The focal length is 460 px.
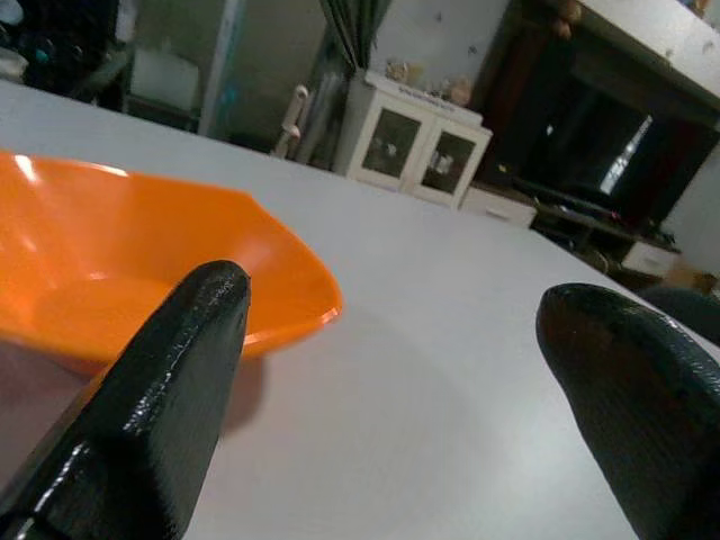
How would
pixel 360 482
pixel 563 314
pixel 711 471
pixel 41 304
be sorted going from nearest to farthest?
pixel 711 471 < pixel 563 314 < pixel 360 482 < pixel 41 304

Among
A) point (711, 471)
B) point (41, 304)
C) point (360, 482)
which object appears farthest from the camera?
point (41, 304)

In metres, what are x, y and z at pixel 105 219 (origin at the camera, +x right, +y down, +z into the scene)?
(-0.158, -0.026, 0.283)

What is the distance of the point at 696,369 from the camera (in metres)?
0.064

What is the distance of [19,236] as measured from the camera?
0.243 metres

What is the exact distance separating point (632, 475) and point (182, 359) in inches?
2.88

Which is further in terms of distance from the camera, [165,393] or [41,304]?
[41,304]

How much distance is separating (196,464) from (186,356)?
2.0 centimetres

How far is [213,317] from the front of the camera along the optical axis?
76 mm

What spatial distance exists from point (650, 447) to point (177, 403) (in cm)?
7.1

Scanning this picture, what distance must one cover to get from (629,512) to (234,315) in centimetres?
7.7

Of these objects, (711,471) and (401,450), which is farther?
(401,450)

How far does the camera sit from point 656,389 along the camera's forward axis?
0.221 feet

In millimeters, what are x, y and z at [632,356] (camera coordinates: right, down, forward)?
(44, 15, 72)

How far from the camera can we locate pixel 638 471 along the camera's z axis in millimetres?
72

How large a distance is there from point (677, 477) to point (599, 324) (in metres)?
0.026

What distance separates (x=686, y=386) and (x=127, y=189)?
308 mm

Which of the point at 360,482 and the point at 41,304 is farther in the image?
the point at 41,304

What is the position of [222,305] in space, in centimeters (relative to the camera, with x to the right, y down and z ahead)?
(-2.4, 0.8, 8.1)

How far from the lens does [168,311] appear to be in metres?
0.074

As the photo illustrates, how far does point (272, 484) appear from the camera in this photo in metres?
0.181

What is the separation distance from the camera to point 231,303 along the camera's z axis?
0.278 feet

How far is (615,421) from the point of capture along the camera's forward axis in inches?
3.02
